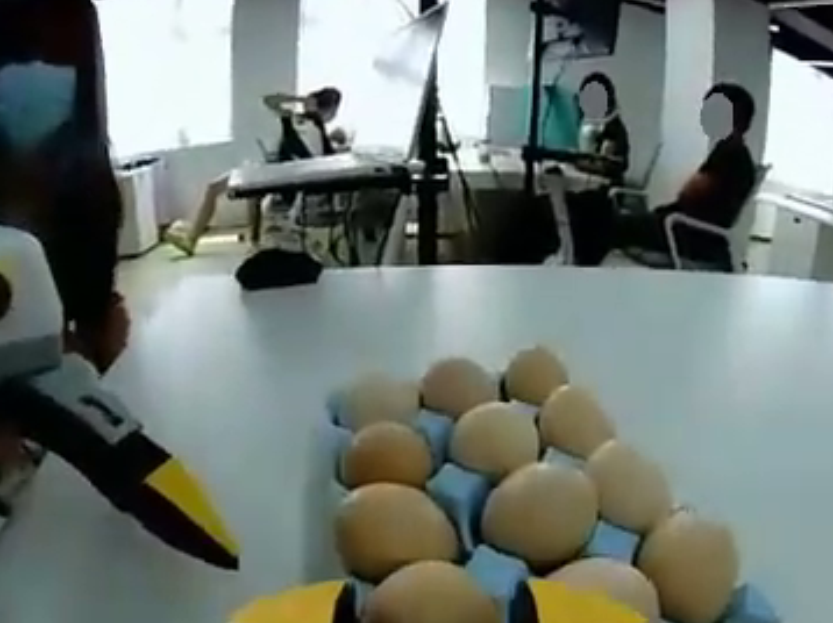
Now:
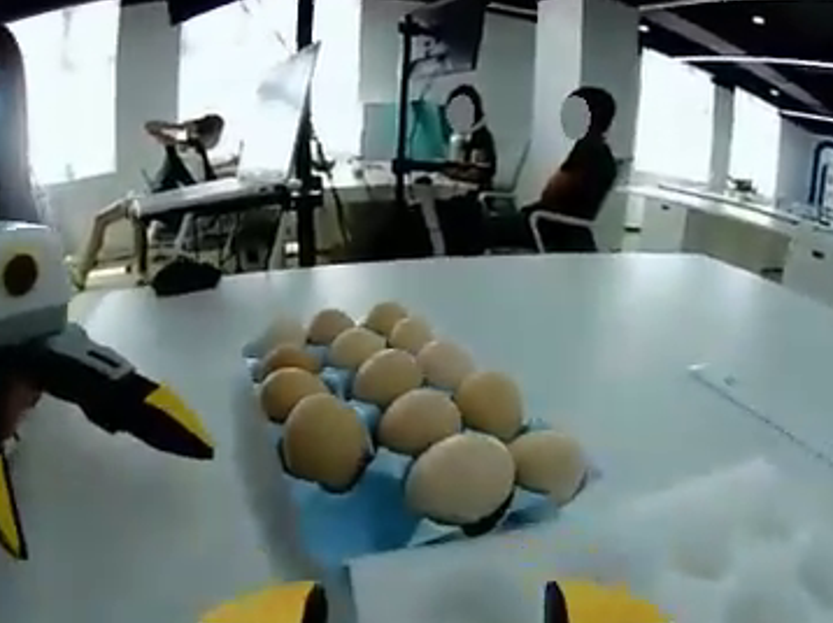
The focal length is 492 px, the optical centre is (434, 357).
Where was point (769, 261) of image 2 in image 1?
out of view
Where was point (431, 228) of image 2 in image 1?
[560, 222]
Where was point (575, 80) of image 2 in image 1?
[708, 76]
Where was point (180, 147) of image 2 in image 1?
[297, 120]
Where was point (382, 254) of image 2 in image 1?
[506, 253]
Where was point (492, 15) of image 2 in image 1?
[625, 2]
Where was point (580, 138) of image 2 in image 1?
[722, 138]
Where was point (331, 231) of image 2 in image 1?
[456, 215]
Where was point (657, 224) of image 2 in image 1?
[788, 236]
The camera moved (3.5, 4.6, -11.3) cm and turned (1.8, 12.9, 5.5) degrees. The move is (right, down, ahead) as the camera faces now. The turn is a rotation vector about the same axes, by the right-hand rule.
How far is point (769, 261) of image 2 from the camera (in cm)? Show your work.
In image 1: out of view, so can't triangulate
Depth by eye ≈ 281.7 cm
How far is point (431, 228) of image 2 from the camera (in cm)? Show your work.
In image 1: (560, 222)
Lens distortion: small
Without the rotation = (560, 222) rotated by (-1.8, -12.9, -5.5) degrees = (434, 236)
Disparity in y = 236 − 228 = 8 px, too small to triangulate
Depth by eye ≈ 228.5 cm
